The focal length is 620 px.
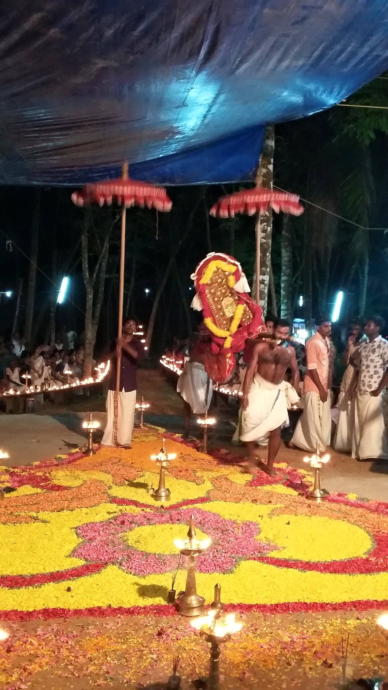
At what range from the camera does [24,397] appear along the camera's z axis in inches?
527

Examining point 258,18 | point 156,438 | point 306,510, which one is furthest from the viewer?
point 156,438

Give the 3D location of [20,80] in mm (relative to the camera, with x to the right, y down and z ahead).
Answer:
(-1522, -2319, 5398)

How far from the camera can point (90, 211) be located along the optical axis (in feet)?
62.3

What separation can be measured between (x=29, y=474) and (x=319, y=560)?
4.11m

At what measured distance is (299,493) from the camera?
24.4 ft

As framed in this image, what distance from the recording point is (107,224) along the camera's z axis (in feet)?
66.4

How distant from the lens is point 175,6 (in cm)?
481

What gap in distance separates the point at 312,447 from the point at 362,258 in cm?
1941

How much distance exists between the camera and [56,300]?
26812mm

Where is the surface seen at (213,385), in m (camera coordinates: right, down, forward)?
(0.33, 0.70, 10.56)

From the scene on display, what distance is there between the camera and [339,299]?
95.5 ft

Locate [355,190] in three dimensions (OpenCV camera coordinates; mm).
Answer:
(4565, -4374, 17406)

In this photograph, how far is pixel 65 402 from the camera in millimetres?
15430

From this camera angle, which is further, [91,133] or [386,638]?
[91,133]

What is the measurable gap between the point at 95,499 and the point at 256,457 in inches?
123

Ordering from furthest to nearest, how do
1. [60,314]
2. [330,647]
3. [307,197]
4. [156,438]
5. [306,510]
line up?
[60,314] → [307,197] → [156,438] → [306,510] → [330,647]

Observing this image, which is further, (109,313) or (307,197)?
(109,313)

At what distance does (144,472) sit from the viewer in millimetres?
8094

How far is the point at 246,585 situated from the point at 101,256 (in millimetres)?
16261

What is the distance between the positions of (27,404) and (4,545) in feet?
27.1

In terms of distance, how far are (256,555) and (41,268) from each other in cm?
2701

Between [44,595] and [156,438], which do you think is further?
[156,438]
